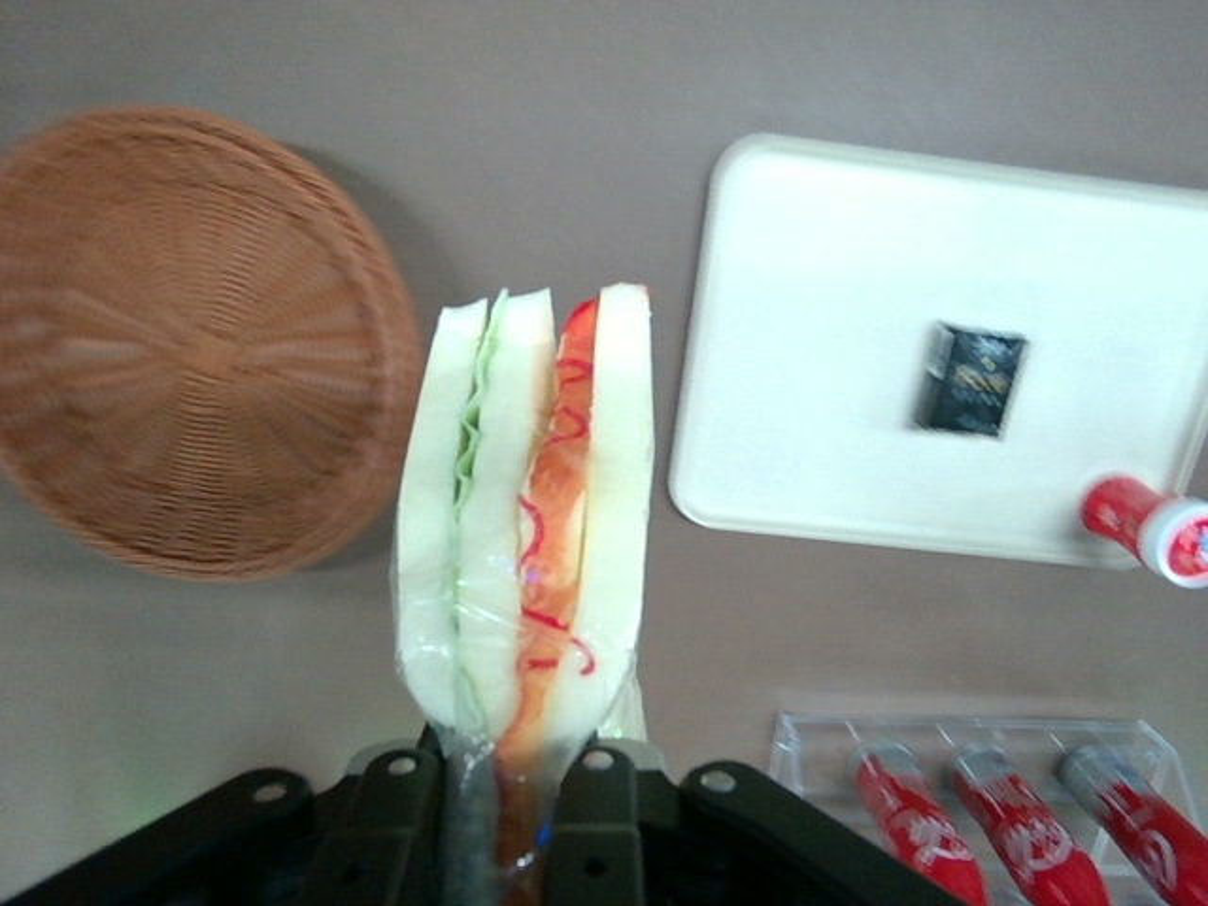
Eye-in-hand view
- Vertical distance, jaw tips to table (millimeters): 365
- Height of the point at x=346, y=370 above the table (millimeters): 15
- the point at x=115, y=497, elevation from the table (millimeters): 32
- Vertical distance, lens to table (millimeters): 508
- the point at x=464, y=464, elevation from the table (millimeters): 380
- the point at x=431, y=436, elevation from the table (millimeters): 374
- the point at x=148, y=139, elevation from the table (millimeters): 50
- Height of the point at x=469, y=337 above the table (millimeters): 358
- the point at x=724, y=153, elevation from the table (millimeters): 0
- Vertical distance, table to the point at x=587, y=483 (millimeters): 384
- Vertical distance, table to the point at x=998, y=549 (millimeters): 0
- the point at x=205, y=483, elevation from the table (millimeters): 16
